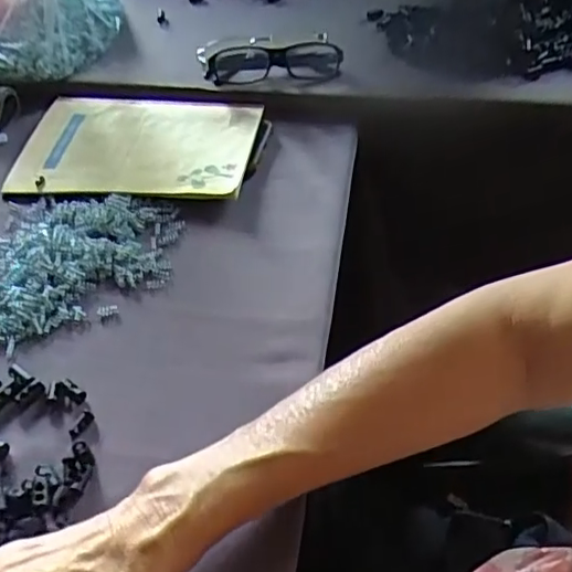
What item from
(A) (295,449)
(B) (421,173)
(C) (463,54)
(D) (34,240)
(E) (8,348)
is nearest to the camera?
(A) (295,449)

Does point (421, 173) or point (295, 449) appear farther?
point (421, 173)

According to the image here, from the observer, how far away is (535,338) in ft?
1.054

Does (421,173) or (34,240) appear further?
(421,173)

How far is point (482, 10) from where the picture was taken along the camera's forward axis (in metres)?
0.698

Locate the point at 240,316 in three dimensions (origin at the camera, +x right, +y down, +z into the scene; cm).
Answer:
(-3.2, 2.1, 45.0)

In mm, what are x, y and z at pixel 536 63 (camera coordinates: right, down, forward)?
(249, -221, 651)

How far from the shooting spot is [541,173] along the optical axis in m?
0.620

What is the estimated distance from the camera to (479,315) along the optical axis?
0.342 meters

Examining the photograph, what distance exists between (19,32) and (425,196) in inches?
17.75

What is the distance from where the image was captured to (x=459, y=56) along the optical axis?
714 millimetres

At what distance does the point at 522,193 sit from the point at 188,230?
33.1cm

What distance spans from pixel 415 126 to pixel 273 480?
1.287 feet

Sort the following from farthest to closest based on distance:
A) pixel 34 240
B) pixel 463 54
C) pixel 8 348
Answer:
1. pixel 463 54
2. pixel 34 240
3. pixel 8 348

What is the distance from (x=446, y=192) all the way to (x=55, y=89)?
1.312 feet

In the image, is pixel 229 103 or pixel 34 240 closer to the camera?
pixel 34 240

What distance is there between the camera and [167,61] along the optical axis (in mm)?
691

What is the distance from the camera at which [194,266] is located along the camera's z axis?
487 millimetres

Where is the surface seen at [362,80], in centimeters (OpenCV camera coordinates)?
(8.2, -22.0, 69.8)

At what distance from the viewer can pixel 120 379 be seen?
1.370 ft

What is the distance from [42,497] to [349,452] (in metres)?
0.165

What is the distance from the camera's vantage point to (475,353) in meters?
0.329

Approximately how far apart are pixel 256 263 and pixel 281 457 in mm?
206
